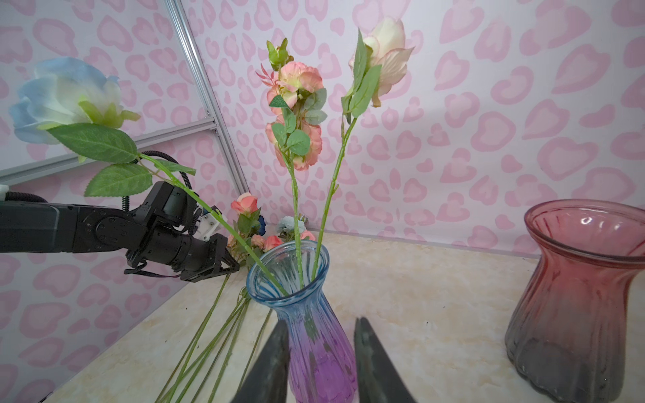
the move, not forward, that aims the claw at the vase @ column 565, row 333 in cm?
26.6 to the right, 13.9 down
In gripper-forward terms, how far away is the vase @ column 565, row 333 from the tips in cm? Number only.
9.2
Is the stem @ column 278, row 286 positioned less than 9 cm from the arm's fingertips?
no
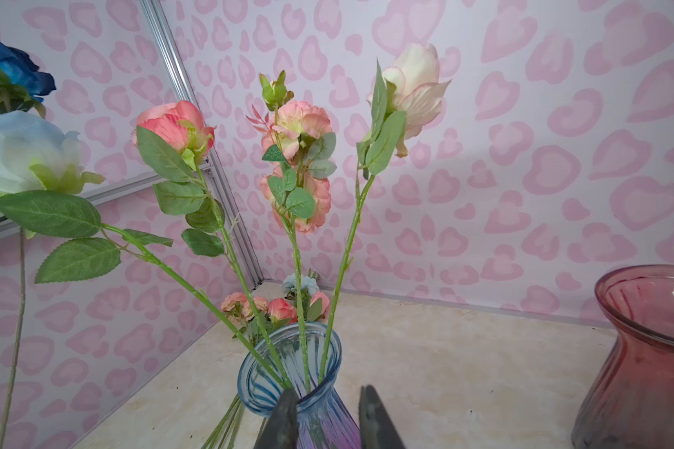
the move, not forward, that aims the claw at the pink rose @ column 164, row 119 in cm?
16.5 to the left, 6.9 up
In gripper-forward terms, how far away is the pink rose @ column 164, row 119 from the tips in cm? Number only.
25.1
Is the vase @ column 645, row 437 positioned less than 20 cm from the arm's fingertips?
no
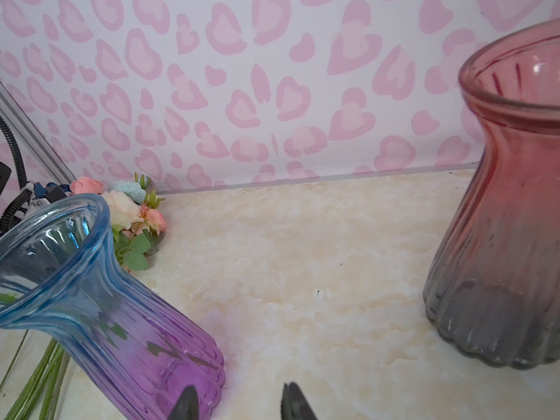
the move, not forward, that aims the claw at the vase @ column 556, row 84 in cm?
18.4 to the right, 8.8 up
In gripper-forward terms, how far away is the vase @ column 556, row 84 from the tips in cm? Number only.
11.8
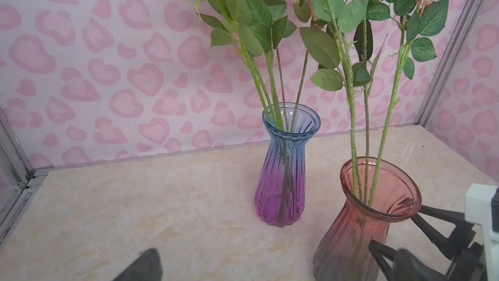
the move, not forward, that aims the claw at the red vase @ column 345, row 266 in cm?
10.5 to the right, 24.2 down
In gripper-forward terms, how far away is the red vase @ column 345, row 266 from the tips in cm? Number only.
16.5
